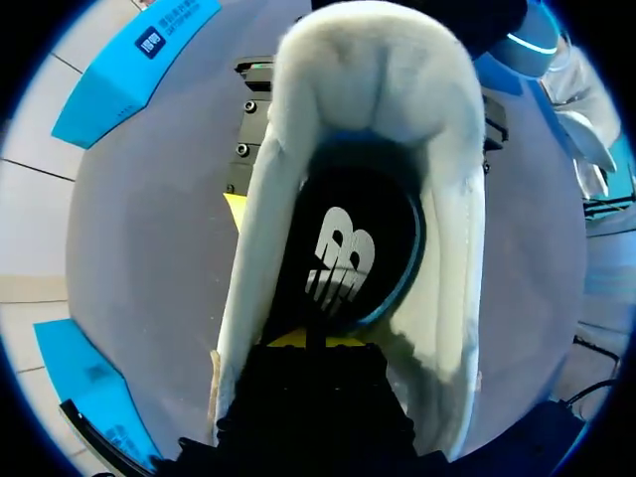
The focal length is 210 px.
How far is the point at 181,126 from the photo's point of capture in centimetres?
16.5

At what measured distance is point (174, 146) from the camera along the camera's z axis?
6.45 inches

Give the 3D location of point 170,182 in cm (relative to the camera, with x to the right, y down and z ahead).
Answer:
(-14.0, -5.9, 16.0)

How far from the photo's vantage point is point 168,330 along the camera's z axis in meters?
0.150

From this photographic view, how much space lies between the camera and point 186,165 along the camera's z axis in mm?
158

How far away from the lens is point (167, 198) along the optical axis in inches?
6.26

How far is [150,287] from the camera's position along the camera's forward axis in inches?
6.14

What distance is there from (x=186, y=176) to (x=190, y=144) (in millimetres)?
35

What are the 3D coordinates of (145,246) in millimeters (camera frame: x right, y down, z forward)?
(-172, 4, 160)

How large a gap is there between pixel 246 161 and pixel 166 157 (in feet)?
0.538

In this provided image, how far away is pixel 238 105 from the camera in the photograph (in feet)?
0.513

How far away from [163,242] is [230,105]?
14.4cm

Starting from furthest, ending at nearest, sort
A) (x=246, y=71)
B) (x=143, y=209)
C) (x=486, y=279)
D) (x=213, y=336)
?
(x=143, y=209), (x=213, y=336), (x=486, y=279), (x=246, y=71)

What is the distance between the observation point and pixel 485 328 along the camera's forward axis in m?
0.117

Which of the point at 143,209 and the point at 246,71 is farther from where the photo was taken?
the point at 143,209

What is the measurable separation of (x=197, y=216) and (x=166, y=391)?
0.676 ft

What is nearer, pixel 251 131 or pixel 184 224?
pixel 251 131

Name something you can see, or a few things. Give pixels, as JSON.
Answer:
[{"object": "black insole", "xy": [343, 258]}, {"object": "shoe", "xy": [452, 249]}]
